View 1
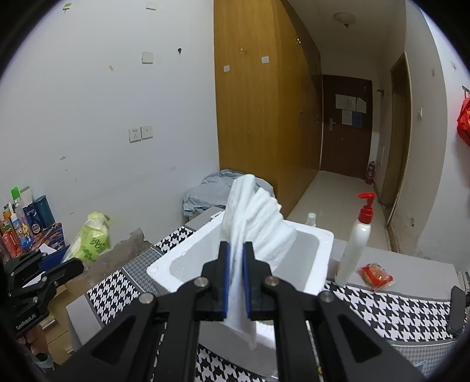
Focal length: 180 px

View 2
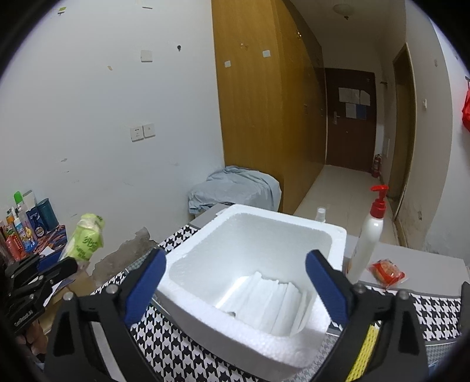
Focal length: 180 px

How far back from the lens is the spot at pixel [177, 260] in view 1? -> Approx. 196 millimetres.
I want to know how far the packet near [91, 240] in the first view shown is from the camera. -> Approx. 133 millimetres.
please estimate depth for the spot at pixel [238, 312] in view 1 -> Approx. 95 millimetres.
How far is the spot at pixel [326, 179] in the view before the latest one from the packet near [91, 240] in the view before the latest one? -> Approx. 3499 millimetres.
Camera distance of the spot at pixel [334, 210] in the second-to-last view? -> Approx. 2032 millimetres.
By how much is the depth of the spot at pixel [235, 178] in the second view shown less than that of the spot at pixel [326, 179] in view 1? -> 1595 millimetres.
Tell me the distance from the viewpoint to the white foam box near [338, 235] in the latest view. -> Approx. 188 millimetres.
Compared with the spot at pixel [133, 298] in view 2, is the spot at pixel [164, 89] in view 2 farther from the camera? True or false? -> True.
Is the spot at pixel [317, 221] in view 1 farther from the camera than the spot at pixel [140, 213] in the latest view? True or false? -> True.
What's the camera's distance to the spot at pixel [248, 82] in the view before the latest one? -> Approx. 1198 millimetres.
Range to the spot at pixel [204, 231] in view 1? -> Approx. 244 millimetres.
